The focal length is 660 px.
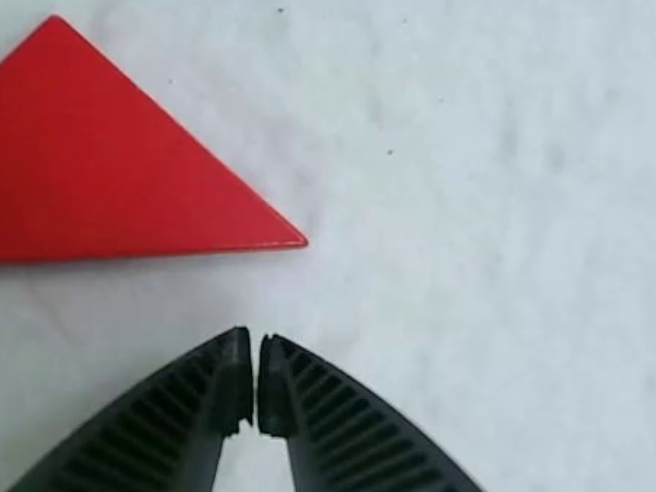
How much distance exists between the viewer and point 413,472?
9.0 centimetres

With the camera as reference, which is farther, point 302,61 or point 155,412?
point 302,61

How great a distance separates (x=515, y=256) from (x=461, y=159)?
0.082 ft

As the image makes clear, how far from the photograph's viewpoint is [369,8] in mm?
150

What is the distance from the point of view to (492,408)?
0.149m

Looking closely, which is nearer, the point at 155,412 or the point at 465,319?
the point at 155,412

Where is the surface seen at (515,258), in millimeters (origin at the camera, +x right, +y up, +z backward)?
(42, -3, -153)

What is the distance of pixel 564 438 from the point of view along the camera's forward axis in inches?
6.00

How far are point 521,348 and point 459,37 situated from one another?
0.236 ft

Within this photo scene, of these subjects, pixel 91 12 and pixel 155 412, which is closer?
pixel 155 412

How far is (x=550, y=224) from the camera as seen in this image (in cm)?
15.6

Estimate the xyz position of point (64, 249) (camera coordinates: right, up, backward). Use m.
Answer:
(-0.051, -0.001, -0.124)

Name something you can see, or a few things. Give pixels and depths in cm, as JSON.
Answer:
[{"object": "big red triangle", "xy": [50, 166], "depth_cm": 12.5}]

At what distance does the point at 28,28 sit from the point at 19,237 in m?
0.044

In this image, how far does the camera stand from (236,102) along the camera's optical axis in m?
0.141

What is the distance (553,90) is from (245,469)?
11.0 cm

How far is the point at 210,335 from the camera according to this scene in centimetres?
13.5

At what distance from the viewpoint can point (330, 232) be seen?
0.143 metres
